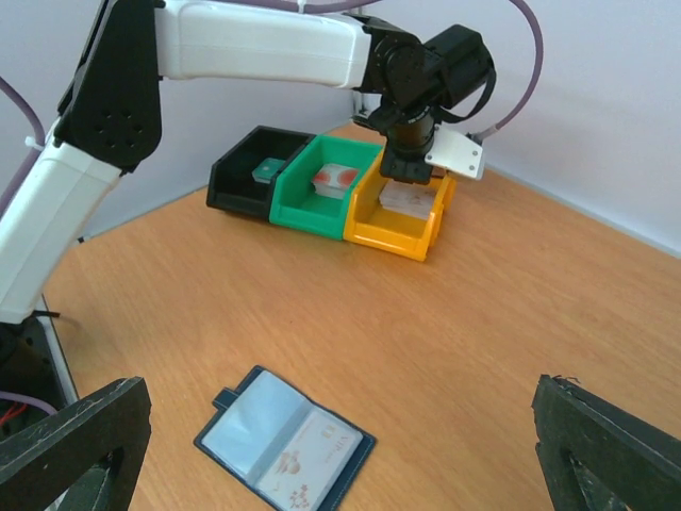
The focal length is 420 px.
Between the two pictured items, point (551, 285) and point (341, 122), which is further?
point (341, 122)

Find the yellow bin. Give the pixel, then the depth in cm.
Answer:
[399, 234], 56.5 cm

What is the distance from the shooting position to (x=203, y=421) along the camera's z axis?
44.1cm

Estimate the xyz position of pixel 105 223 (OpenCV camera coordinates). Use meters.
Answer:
(-0.426, -0.054, 0.764)

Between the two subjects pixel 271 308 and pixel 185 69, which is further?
pixel 271 308

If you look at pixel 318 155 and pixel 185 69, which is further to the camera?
pixel 318 155

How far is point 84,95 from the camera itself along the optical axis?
29.9 cm

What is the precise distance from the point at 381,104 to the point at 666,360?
41.8 cm

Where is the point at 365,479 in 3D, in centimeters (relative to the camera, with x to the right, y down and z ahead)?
(2.6, 21.2, 38.9)

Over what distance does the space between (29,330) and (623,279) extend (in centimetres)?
77.1

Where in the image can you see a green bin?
[309, 208]

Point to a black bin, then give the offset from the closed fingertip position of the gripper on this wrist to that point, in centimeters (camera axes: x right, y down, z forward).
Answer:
(239, 181), offset (-17.0, -15.7, 63.3)

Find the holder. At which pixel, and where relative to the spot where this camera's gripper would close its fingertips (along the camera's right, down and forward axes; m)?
[245,415], offset (-0.095, 0.133, 0.330)

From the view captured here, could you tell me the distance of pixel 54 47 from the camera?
0.58 m

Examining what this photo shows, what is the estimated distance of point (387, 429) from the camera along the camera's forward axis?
16.59 inches

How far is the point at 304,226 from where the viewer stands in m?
0.61

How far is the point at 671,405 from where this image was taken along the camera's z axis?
419 millimetres

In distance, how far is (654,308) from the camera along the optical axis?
504 mm

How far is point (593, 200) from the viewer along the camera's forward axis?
642 millimetres

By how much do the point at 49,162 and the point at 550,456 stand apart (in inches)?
15.32

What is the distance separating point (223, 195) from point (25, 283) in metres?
0.33
